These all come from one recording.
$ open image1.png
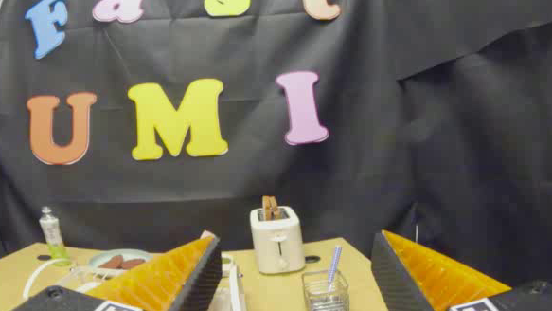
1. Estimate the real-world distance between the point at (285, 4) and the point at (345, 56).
0.355m
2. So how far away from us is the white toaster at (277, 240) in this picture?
0.726m
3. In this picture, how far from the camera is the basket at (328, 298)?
0.458m
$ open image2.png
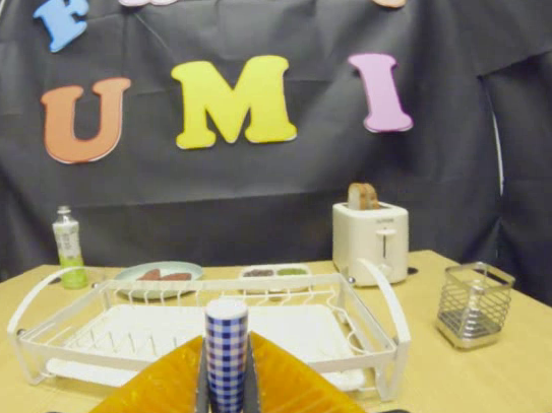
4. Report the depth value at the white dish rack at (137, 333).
0.404m
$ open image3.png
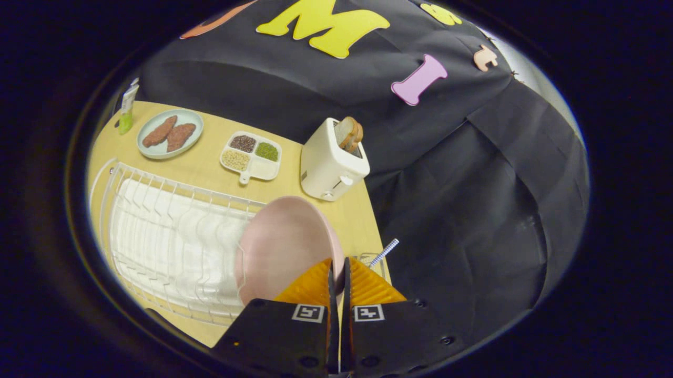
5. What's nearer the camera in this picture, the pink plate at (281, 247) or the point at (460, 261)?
The pink plate at (281, 247)
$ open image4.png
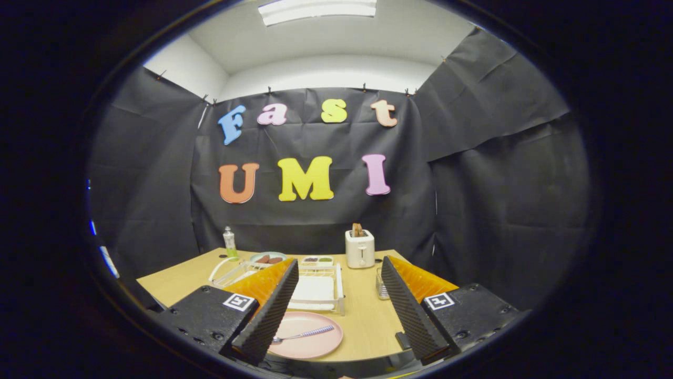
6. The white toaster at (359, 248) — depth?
0.684m
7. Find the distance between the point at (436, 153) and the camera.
0.973m
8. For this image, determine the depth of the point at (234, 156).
1.000m
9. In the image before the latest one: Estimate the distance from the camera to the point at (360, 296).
0.084m
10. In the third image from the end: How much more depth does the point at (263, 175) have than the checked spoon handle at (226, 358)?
0.817m
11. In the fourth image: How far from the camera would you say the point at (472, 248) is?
0.631m
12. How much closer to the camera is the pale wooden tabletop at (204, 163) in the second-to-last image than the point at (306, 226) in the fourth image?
0.697m
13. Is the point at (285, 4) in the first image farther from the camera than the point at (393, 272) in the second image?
Yes
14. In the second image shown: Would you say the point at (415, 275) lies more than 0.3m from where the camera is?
Yes
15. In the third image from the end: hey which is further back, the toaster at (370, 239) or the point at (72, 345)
The toaster at (370, 239)
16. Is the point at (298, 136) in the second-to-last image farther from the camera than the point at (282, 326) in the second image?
Yes
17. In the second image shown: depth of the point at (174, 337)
0.400m
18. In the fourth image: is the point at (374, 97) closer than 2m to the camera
Yes
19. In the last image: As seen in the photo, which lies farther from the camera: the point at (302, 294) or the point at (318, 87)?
The point at (318, 87)
